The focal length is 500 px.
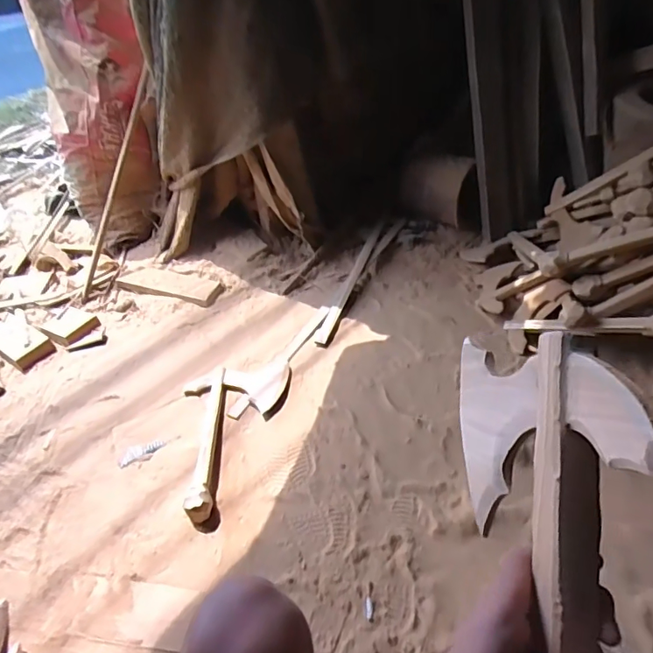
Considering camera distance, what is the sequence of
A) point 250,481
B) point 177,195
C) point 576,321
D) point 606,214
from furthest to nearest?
1. point 177,195
2. point 606,214
3. point 576,321
4. point 250,481

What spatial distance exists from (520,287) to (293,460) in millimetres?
730

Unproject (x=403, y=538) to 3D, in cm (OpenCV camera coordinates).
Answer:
(13.5, 37.7, 90.4)

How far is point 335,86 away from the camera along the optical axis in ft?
4.565

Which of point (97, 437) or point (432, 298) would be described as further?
point (432, 298)

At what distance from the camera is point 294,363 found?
1205 mm

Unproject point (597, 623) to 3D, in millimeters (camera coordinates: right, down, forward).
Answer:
(136, 150, 262)

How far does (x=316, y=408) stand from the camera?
3.648 feet

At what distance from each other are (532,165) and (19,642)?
168.2cm

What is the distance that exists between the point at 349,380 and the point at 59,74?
1.147 m

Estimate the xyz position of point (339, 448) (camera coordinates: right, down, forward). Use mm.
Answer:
(25, 252, 1039)

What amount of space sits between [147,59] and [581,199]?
47.58 inches

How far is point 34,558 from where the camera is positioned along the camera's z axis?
878 mm

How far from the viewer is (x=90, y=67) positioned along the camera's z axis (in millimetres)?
1301

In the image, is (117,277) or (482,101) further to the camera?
(117,277)

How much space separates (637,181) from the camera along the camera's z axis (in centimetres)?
116.4

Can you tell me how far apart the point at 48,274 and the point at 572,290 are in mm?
1483

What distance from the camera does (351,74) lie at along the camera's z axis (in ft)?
4.655

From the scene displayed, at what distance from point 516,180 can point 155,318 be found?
3.736ft

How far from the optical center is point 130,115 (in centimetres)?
138.8

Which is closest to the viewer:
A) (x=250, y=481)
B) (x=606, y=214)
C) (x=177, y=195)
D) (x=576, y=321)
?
(x=250, y=481)

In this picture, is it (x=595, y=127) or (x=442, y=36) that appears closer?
(x=595, y=127)

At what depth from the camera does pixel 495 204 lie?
150.5 centimetres
